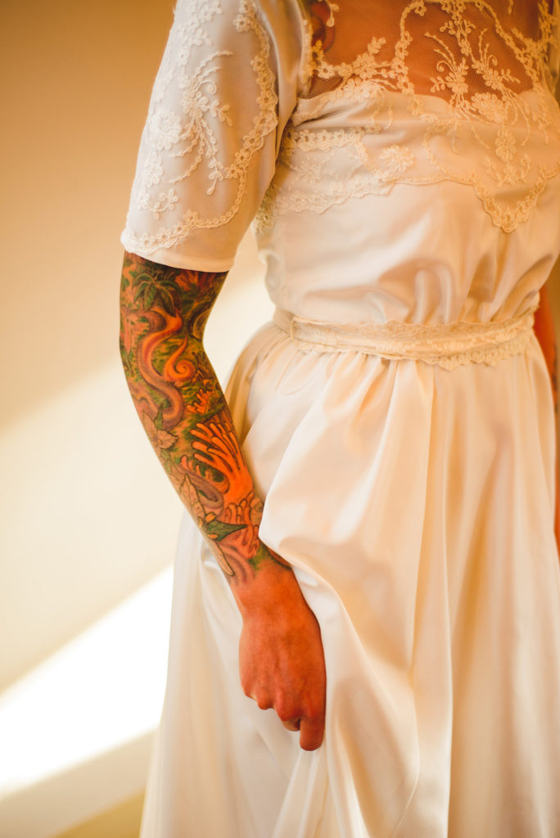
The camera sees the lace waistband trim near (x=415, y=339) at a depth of 80.1 cm.
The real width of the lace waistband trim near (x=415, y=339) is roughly 3.5 cm.
